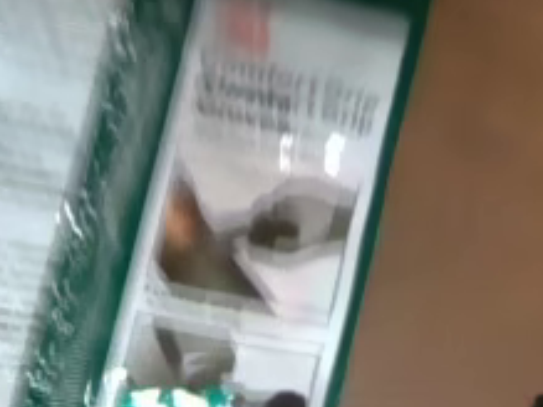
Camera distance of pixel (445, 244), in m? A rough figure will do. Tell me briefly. The distance between the lens and pixel (445, 244) is 0.25 m.
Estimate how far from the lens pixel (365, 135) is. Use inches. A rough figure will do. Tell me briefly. Pixel (365, 135) is at a depth of 9 in.
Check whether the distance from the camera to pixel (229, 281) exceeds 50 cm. no
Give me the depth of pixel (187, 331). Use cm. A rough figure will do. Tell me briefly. Relative to the camera, pixel (187, 331) sits at a depth of 23 cm.
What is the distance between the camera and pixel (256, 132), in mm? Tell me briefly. The camera sees pixel (256, 132) at a depth of 232 mm.
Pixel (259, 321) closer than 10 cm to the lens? no
